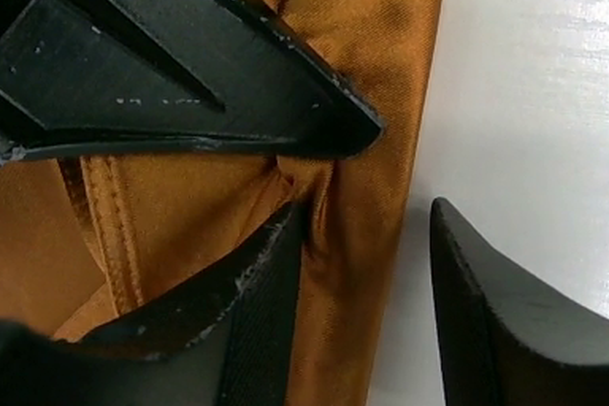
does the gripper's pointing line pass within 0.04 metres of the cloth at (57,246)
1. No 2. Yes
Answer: 1
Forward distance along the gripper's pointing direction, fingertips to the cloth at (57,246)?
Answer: 1.3 centimetres
